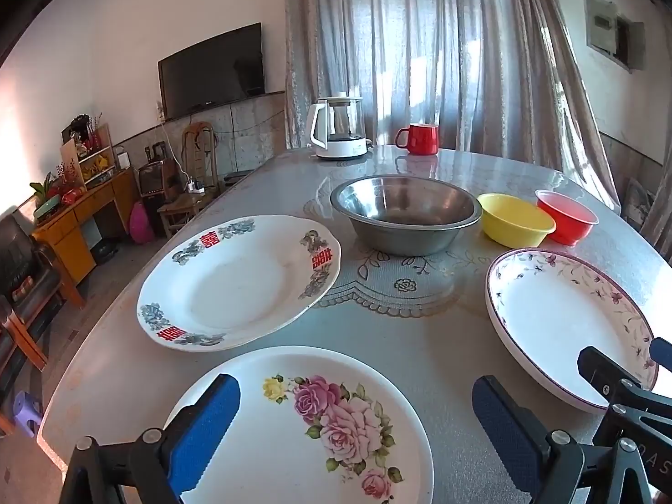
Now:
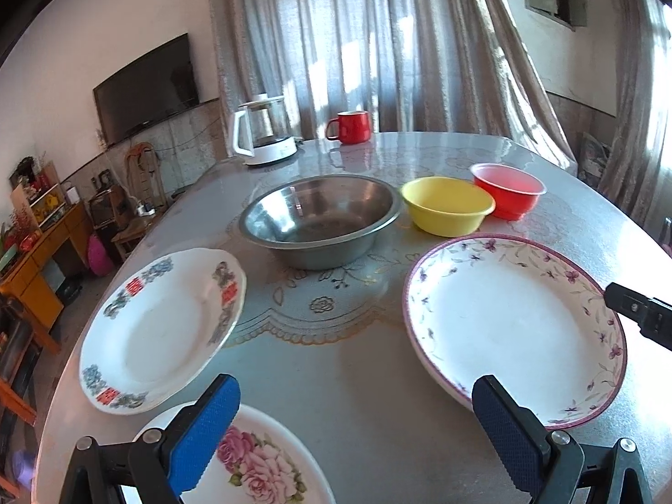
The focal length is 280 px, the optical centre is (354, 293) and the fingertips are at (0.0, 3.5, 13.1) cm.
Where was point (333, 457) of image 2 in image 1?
[421, 414]
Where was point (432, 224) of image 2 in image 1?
[502, 234]
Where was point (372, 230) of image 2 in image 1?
[457, 227]
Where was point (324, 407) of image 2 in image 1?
[408, 372]
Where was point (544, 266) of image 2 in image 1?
[594, 285]
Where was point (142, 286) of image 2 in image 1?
[218, 240]
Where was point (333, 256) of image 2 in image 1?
[417, 244]
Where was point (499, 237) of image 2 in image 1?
[559, 254]
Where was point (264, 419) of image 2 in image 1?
[365, 368]
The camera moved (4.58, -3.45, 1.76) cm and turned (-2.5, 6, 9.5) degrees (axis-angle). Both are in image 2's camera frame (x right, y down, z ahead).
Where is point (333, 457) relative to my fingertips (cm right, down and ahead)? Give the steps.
Same point in image 1: (421, 414)
Lens distortion: too large to triangulate
Depth by eye ≈ 14.9 cm
Right of the camera ≈ -1.3 cm
Down from the camera ≈ 10.0 cm
Offset = (right, down, depth) - fingertips = (-1.3, 10.0, 14.9) - (0.0, 3.5, 13.1) = (-1.3, 6.5, 1.8) cm
If I closed now, would that point be between the fingertips? no
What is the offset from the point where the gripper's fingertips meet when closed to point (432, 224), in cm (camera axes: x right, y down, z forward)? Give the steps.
Same point in image 1: (502, 234)
Lens distortion: too large to triangulate
Depth by eye ≈ 28.8 cm
Right of the camera ≈ 8.5 cm
Down from the camera ≈ -7.5 cm
Offset = (right, down, depth) - fingertips = (8.5, -7.5, 28.8) - (0.0, 3.5, 13.1) = (8.5, -11.0, 15.7) cm
If I closed now, would that point be between the fingertips? no
